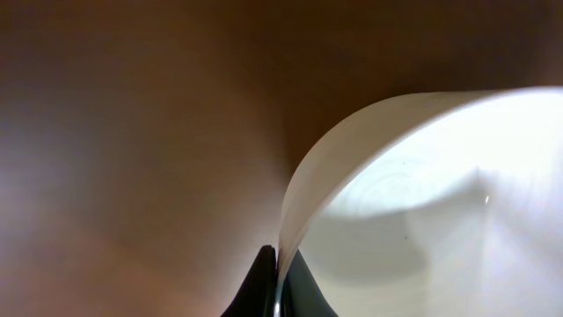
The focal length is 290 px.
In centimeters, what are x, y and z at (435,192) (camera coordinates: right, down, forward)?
(7.5, 1.6, 14.0)

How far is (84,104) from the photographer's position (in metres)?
0.119

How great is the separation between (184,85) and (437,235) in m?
0.141

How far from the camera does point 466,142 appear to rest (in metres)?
0.127

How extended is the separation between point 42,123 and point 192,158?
0.214 feet

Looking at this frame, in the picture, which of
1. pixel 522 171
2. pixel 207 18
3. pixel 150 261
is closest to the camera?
pixel 207 18

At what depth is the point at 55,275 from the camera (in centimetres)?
16.0

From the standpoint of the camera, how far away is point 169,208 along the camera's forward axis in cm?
14.2

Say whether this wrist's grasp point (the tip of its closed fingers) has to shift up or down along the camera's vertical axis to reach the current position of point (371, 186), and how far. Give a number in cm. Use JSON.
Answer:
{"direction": "up", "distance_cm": 2.1}

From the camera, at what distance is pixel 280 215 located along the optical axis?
0.145 m

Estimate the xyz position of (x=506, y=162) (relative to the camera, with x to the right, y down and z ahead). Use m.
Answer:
(0.101, 0.001, 0.128)

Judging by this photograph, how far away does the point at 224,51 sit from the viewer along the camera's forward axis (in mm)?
112

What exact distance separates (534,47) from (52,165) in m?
0.213

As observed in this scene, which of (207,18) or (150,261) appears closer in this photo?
(207,18)

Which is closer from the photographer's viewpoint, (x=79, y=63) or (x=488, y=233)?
(x=79, y=63)

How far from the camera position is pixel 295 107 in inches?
4.78

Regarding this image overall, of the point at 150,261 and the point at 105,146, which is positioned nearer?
the point at 105,146

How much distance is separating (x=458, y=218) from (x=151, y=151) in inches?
5.99

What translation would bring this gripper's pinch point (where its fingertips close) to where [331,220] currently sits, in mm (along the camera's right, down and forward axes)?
(25, -4, 44)

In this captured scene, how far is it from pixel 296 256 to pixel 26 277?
17.3 centimetres

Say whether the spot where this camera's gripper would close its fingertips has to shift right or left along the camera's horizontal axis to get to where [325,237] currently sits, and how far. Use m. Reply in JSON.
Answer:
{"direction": "right", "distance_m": 0.022}

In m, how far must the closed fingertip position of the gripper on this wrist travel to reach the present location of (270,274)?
0.023

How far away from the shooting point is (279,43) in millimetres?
111

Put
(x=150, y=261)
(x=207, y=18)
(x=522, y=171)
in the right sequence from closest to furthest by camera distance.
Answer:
(x=207, y=18), (x=522, y=171), (x=150, y=261)

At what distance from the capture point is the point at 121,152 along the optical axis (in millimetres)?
129

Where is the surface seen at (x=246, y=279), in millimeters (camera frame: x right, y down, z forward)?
(-9, 30, 70)

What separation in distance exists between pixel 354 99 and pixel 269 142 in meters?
0.041
